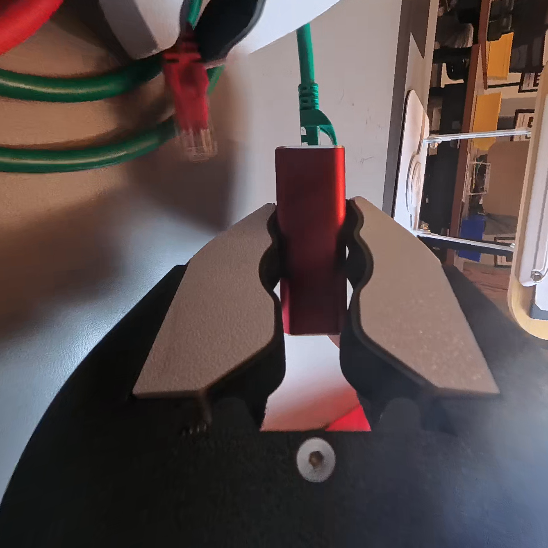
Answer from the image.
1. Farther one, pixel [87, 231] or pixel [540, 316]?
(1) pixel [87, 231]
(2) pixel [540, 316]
(2) pixel [540, 316]
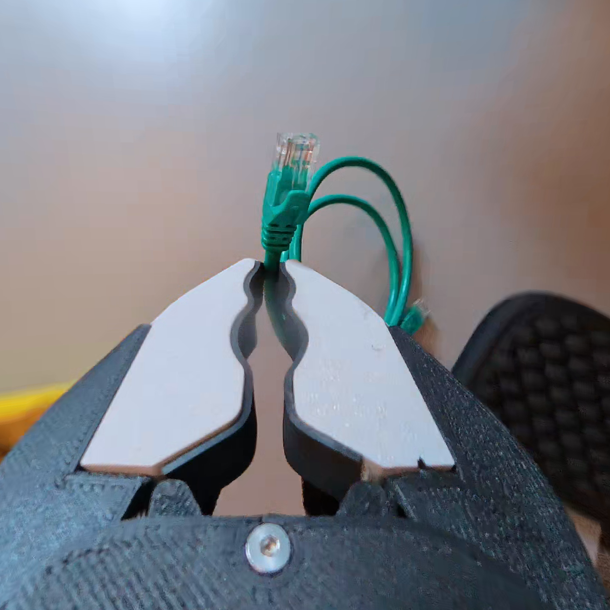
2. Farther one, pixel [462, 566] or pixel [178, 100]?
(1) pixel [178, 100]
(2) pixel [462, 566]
(1) pixel [178, 100]
